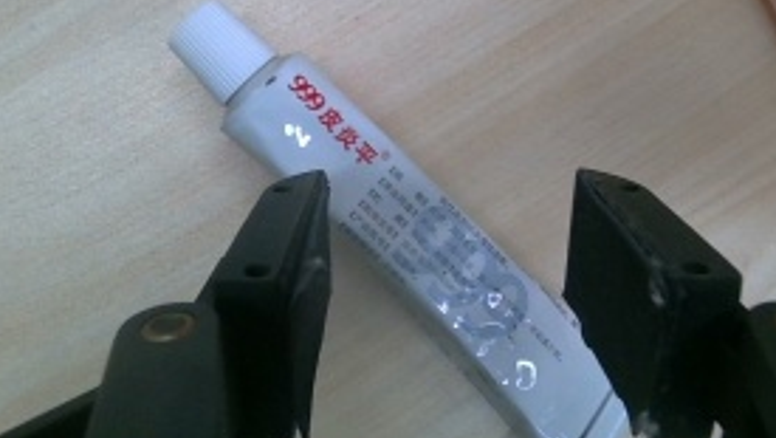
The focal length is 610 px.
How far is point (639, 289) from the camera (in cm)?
7.8
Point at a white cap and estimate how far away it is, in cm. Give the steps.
Pixel: (218, 46)
Endpoints: (189, 15), (247, 77)
Apparent size = √((247 - 189)² + (77 - 15)²) = 85 px
Real size ≈ 1.6 cm
Distance from the camera = focal length × real size / apparent size = 610 × 1.6 / 85 = 11.5 cm
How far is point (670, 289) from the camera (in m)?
0.071
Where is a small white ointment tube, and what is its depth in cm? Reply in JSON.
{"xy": [498, 323], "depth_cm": 12.8}
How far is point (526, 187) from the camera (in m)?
0.143
